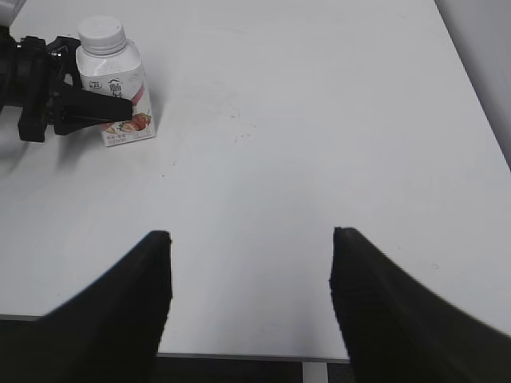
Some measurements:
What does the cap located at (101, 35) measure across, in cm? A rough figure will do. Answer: around 4 cm
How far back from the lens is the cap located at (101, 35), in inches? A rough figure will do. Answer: around 13 in
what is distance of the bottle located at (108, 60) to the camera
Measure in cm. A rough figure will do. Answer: around 35 cm
